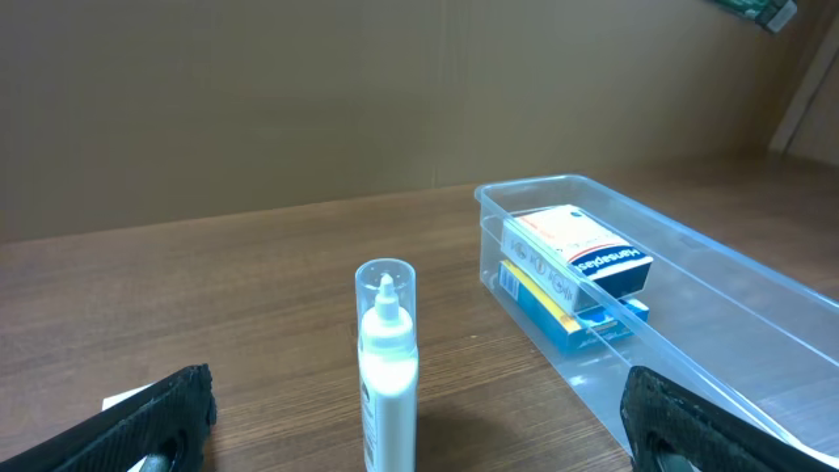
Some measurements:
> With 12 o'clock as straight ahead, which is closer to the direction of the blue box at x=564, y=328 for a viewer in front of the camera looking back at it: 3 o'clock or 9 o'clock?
9 o'clock
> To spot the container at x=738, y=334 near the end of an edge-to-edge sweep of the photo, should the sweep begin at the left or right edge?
Left
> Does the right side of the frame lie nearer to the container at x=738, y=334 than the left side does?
Yes
